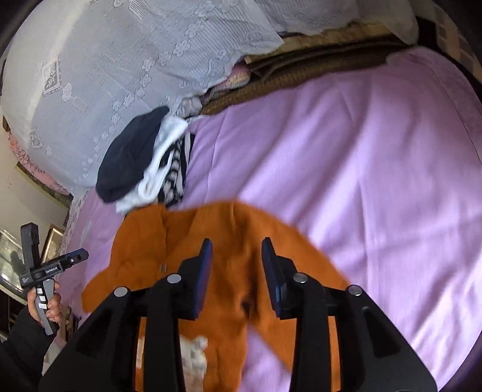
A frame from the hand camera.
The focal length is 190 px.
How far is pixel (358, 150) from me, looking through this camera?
19.7 centimeters.
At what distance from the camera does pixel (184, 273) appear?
8.6 centimeters.
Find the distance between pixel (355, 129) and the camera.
20.6 centimeters.
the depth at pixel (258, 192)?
25.2 centimeters.
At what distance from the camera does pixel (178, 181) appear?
35.4 centimeters.
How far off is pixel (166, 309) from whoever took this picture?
6.0 centimeters.
